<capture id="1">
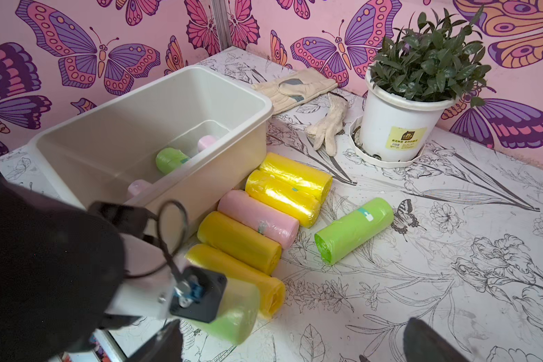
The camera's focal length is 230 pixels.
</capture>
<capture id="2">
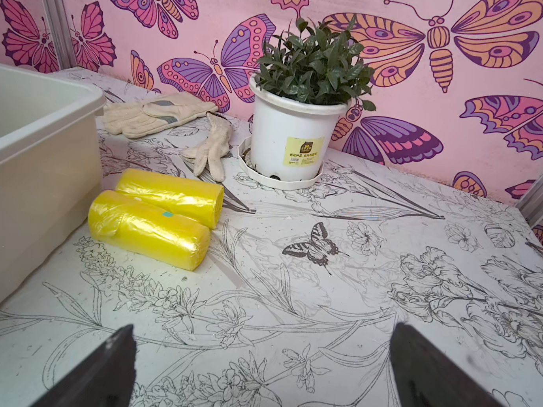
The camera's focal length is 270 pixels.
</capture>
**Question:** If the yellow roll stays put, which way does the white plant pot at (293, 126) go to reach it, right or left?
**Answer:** Left

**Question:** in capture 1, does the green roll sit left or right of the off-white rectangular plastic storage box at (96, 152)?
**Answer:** Right

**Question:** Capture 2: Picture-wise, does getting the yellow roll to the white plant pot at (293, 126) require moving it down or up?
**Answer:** Up

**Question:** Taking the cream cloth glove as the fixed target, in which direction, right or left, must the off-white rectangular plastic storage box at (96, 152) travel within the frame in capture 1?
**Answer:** Right

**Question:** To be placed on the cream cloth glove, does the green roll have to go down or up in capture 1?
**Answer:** Up

